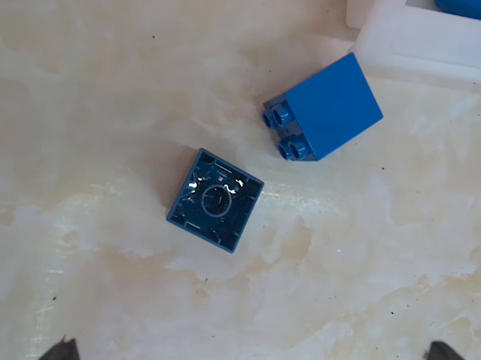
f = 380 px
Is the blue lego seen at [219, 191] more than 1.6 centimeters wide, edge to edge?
yes
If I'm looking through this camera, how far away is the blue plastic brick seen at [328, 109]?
approx. 16.7 centimeters
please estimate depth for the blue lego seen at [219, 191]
approx. 16.5 centimeters
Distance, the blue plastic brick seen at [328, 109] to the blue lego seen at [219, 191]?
approx. 5.8 centimeters
